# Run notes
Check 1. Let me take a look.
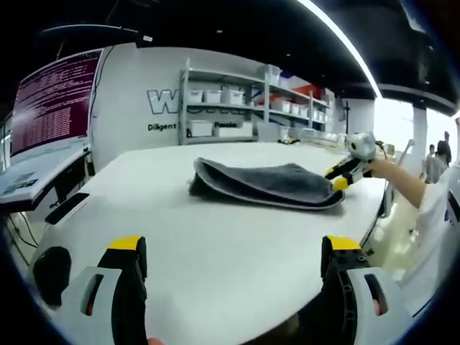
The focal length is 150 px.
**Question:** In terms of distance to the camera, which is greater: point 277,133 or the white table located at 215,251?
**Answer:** point 277,133

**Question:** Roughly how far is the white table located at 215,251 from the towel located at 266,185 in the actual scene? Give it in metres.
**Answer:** roughly 0.21 m

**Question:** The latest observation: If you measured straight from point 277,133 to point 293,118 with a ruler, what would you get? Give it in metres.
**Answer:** roughly 1.48 m

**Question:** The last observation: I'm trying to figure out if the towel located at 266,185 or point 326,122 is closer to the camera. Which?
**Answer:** the towel located at 266,185

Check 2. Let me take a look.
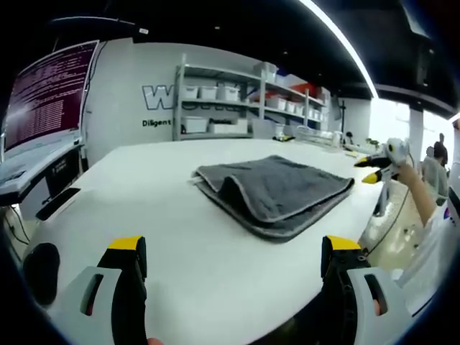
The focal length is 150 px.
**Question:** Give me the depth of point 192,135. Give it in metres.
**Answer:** roughly 2.35 m

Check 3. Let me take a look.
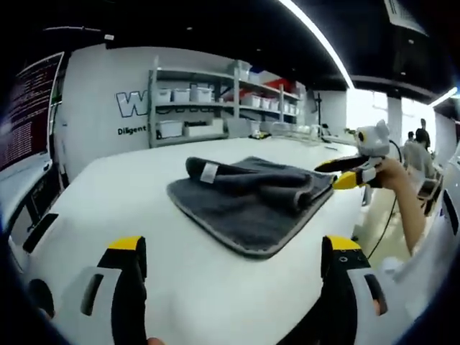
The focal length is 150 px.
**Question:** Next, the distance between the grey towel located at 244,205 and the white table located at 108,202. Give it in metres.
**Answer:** roughly 0.33 m

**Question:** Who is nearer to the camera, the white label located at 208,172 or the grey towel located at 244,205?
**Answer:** the grey towel

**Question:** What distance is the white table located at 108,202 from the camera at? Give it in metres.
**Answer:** roughly 0.27 m

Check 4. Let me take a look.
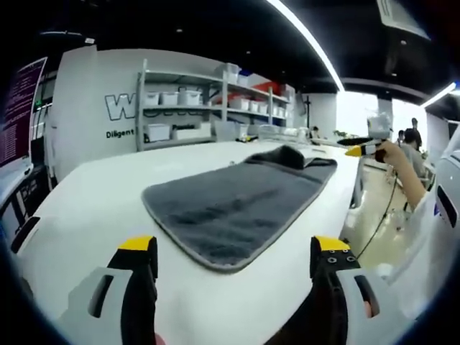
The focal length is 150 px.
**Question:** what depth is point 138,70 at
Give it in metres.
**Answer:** roughly 1.92 m

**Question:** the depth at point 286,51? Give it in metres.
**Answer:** roughly 2.76 m

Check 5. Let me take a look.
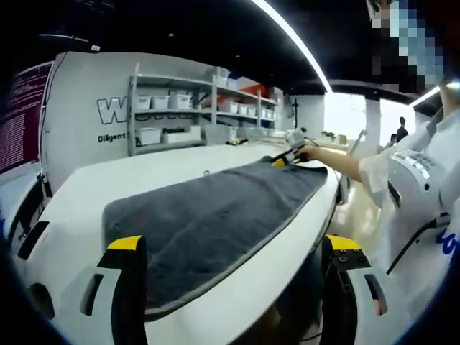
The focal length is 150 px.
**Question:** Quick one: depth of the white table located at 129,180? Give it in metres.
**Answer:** roughly 0.48 m

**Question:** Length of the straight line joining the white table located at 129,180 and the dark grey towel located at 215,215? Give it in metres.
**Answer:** roughly 0.41 m

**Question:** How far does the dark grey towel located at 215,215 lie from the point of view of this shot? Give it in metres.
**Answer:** roughly 0.28 m

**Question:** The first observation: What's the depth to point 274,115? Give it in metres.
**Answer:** roughly 3.57 m

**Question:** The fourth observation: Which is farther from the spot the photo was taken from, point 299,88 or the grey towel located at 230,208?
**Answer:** point 299,88

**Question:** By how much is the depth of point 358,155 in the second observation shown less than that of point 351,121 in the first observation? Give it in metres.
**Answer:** 3.28 m

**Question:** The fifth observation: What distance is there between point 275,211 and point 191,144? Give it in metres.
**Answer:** roughly 2.57 m

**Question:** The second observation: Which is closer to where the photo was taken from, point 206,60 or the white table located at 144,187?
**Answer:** the white table located at 144,187

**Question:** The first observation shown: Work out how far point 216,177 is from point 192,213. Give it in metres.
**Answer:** roughly 0.10 m

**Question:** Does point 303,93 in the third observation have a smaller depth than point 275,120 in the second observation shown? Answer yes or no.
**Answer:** no

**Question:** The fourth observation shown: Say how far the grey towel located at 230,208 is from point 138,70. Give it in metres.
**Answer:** roughly 3.06 m

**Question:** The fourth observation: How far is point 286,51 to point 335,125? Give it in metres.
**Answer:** roughly 3.36 m

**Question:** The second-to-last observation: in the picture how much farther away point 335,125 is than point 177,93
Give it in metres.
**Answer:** roughly 2.45 m

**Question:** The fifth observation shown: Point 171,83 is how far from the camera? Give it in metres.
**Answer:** roughly 2.30 m

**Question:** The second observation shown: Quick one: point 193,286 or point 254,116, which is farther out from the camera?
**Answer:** point 254,116

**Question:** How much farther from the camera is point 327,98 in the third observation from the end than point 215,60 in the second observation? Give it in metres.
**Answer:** 2.18 m

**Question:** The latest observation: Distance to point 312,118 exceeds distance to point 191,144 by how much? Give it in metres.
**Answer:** roughly 2.56 m

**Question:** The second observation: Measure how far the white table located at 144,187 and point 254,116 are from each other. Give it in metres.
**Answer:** roughly 3.33 m

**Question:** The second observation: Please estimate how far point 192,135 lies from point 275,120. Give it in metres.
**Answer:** roughly 2.35 m

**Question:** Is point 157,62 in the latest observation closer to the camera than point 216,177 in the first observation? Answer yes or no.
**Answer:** no

